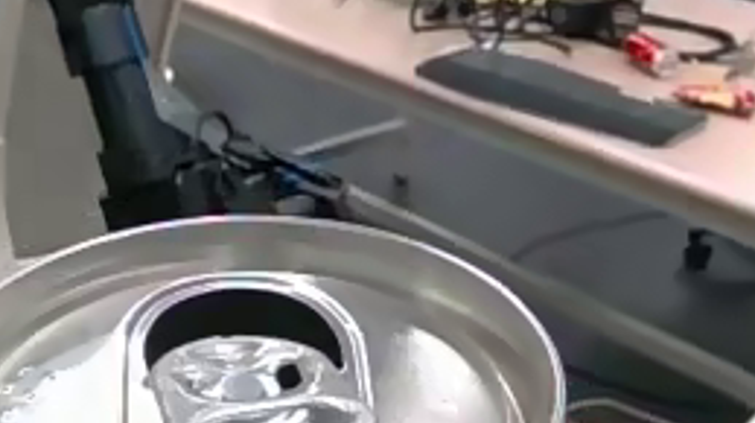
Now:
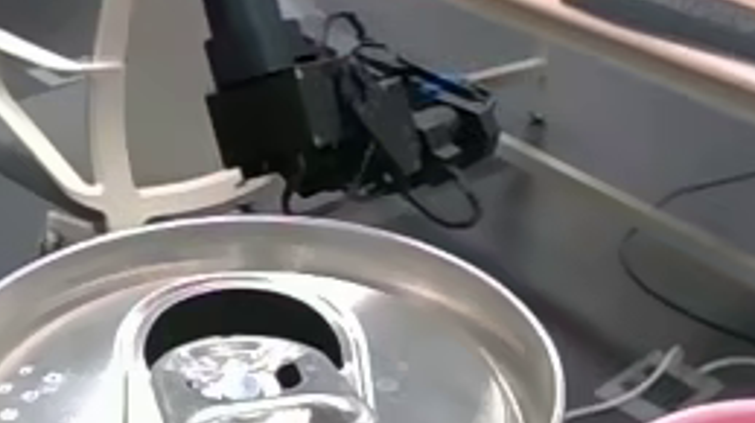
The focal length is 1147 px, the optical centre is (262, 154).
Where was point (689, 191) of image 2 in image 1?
[544, 242]
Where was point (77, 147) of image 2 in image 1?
out of view
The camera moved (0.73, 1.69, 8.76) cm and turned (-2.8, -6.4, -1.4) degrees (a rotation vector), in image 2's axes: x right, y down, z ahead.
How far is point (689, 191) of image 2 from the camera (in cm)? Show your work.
Same point in image 1: (544, 242)
Lens distortion: small
Corrected for the turn = (544, 242) rotated by (2.8, 6.4, 1.4) degrees = (682, 196)
Shift in x = 682 - 689 = -7 px, too small to triangulate
Depth by eye ≈ 287.5 cm
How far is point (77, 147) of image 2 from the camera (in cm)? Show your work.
Same point in image 1: out of view, so can't triangulate
Depth by eye ≈ 188.9 cm
